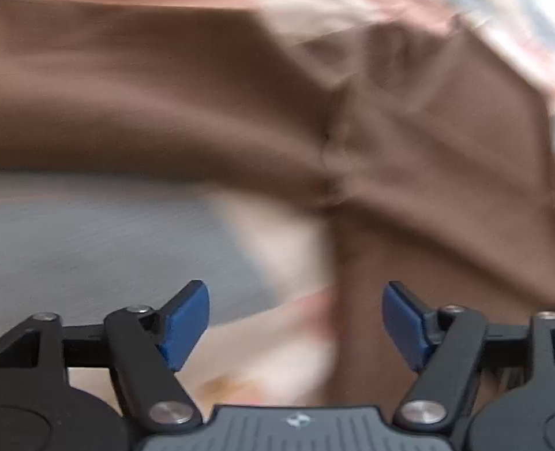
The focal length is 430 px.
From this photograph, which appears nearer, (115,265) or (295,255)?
(115,265)

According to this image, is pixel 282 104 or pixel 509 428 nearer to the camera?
pixel 509 428

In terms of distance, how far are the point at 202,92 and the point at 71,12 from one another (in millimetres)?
89

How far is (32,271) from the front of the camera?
0.161 meters

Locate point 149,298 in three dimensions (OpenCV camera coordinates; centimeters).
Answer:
(-5.8, 3.4, 19.1)

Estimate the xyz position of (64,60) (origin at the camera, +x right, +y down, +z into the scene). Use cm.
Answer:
(-10.9, -8.0, 18.8)

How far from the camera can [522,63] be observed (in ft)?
1.577

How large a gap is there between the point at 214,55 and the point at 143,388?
205 millimetres

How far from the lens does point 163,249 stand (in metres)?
0.199

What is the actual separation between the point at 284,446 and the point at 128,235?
0.151m

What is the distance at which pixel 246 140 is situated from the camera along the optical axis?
230 mm

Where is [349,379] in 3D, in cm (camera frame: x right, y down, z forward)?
(4.1, 9.0, 23.9)

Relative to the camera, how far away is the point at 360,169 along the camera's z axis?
0.278m

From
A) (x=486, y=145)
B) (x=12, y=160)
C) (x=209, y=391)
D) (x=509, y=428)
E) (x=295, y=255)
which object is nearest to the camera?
(x=509, y=428)

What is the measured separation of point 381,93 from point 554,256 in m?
0.285

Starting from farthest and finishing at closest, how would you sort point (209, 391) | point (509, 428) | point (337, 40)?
point (337, 40)
point (209, 391)
point (509, 428)

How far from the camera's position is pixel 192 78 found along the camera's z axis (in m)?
0.228

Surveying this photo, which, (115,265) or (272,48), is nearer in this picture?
(115,265)

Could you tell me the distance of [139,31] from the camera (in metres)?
0.214

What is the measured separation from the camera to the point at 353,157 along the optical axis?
27.7cm

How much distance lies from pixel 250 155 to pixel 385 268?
0.112 meters

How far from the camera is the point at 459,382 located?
7.0 centimetres

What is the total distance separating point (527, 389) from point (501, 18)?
57.6 cm
